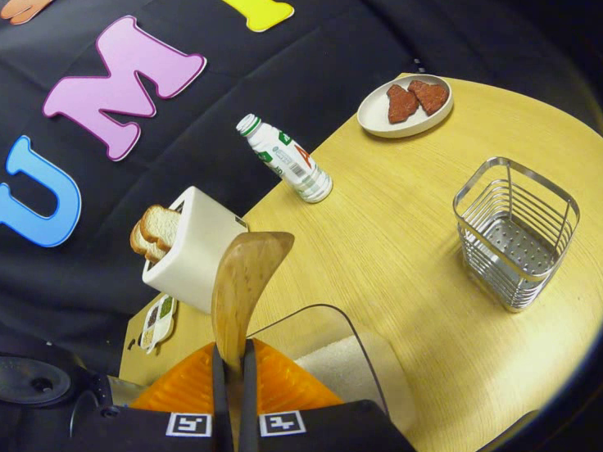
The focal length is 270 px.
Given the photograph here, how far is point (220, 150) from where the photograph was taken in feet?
2.018

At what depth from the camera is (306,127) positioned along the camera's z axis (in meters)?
0.665

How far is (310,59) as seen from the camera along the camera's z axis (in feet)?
1.887

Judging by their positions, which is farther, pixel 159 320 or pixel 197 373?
pixel 159 320

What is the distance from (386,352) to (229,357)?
0.612 ft

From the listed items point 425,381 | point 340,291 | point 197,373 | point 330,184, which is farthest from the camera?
point 330,184

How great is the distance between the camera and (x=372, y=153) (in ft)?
1.446

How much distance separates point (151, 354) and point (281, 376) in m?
0.578

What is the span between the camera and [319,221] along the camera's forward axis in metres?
0.431

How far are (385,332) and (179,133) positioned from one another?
618 mm

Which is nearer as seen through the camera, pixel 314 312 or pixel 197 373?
pixel 197 373

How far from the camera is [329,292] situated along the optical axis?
330mm

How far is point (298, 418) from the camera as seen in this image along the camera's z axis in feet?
0.208

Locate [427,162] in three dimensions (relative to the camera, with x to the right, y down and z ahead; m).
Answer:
(0.188, -0.100, 0.345)

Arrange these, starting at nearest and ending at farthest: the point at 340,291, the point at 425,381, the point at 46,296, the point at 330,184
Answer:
1. the point at 425,381
2. the point at 340,291
3. the point at 330,184
4. the point at 46,296

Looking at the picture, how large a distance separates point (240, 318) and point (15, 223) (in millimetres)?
849

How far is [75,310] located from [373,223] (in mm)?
922

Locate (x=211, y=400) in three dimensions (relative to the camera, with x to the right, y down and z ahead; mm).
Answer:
(-28, 74, 74)

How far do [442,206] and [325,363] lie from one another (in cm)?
24.2

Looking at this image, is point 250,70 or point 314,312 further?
point 250,70

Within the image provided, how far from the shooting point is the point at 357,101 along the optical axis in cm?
67.8

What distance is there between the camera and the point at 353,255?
0.345m

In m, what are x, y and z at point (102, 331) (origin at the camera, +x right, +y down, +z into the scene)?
(-0.671, 0.438, 0.670)
